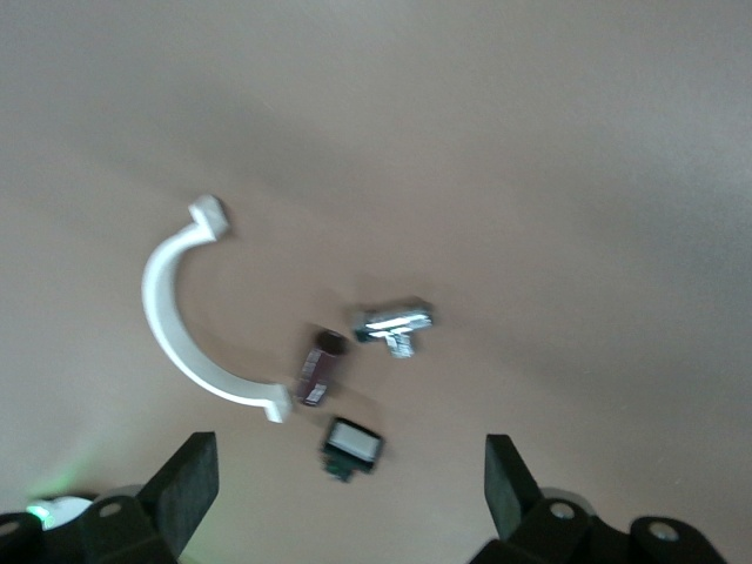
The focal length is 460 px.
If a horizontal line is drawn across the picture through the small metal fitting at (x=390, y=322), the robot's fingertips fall below it.
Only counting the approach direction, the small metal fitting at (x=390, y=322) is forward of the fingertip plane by 18.3 centimetres.
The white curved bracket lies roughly 24.0 centimetres from the fingertips.
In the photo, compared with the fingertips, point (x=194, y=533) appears lower.
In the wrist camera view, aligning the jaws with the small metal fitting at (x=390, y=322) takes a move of 1.8 centimetres right and 1.9 centimetres up.
